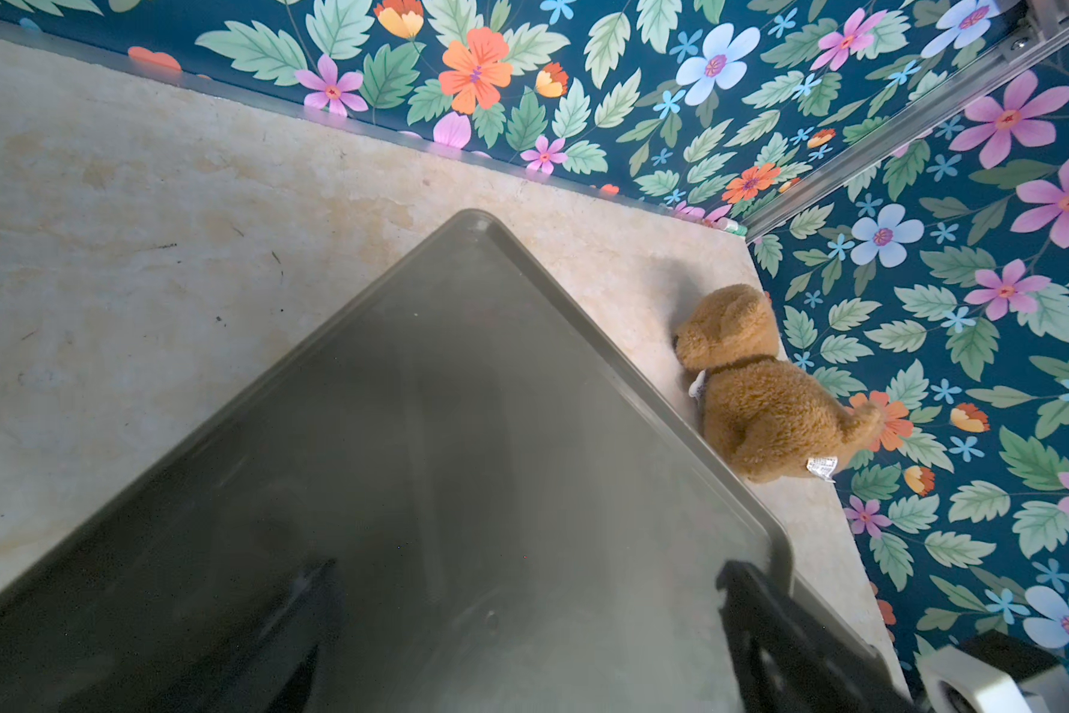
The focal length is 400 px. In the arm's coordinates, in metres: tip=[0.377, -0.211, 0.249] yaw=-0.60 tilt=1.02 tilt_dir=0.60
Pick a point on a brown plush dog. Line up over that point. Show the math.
Brown plush dog: at (775, 421)
Spot straight below the gripper: (489, 578)
Gap right in the image ≈ 0.370 m
Gap up in the image ≈ 0.127 m
Image right, in the arm's axes = (cos(yaw), sin(yaw)) = (cos(-0.60), sin(-0.60)) = (0.825, -0.565)
Image up, in the arm's axes = (-sin(yaw), cos(yaw)) = (0.565, 0.825)
Move = gap right × image right + gap up × image up = 0.370 × (0.825, -0.565) + 0.127 × (0.565, 0.825) = (0.377, -0.104) m
New position = tip + move = (0.377, -0.211) + (0.377, -0.104) = (0.754, -0.315) m
Distance to move = √(0.377² + (-0.104)²) = 0.391 m
Already lined up (within 0.02 m)? 0.391 ≥ 0.02, so no
